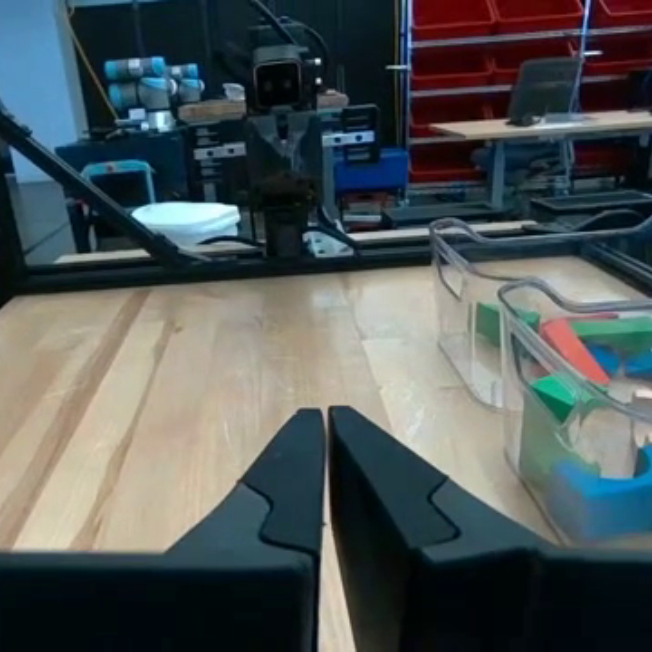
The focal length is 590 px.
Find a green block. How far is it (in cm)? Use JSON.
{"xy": [631, 335], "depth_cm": 45.2}
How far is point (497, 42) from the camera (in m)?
3.629
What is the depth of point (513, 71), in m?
3.632
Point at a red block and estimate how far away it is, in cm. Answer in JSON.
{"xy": [562, 332], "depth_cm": 43.4}
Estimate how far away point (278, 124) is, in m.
0.535
